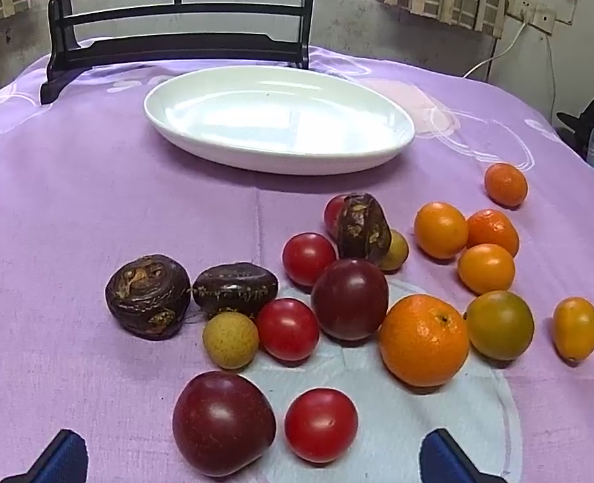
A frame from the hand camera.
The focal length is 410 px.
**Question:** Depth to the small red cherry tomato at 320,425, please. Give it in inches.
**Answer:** Approximately 5.7 inches

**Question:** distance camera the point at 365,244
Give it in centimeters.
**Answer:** Approximately 21.1 centimeters

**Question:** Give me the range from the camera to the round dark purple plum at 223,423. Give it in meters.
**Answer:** Approximately 0.127 meters

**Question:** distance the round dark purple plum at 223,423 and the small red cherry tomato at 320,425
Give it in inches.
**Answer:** Approximately 1.6 inches

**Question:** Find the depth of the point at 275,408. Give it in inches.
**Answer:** Approximately 6.7 inches

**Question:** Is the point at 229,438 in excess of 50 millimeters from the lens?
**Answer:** Yep

